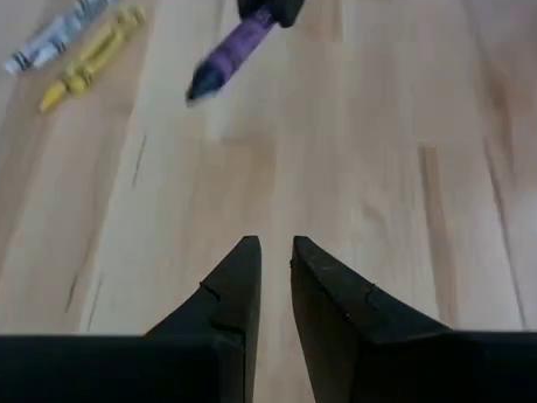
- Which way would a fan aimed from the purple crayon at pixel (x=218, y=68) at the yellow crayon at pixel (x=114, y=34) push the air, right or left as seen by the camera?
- left
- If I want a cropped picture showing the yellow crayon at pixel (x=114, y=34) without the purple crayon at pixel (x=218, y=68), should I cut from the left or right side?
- right
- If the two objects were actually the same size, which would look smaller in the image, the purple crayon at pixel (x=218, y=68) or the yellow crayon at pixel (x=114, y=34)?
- the yellow crayon
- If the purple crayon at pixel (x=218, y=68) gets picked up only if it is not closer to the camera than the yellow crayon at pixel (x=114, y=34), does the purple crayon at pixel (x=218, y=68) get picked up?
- no
